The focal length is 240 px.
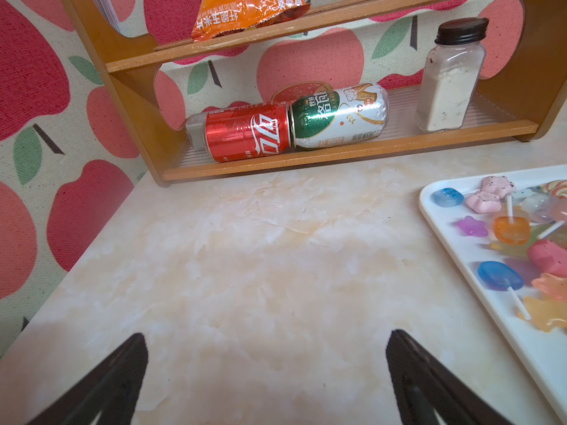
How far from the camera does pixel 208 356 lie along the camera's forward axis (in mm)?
172

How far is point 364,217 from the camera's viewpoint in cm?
25.5

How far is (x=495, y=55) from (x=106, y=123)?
0.65 m

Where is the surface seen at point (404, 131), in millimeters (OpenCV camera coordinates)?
(160, -102, 333)

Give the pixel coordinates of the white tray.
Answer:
(553, 367)

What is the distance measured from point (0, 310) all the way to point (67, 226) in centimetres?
11.1

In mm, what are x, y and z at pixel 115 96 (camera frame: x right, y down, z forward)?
(-198, -128, 261)

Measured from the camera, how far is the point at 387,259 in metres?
0.21

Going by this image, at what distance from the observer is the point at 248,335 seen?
0.18 m

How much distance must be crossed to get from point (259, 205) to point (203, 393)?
184mm

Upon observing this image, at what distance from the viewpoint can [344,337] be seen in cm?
17.3

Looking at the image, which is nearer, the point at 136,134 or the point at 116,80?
the point at 116,80

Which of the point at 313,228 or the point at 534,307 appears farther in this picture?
the point at 313,228

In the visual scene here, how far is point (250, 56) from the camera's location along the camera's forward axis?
0.41 m

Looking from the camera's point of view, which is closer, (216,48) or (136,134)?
(216,48)

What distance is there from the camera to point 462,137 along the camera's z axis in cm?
30.0

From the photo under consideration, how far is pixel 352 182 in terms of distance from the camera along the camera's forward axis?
30.2 centimetres

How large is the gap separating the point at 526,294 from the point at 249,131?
0.28 metres
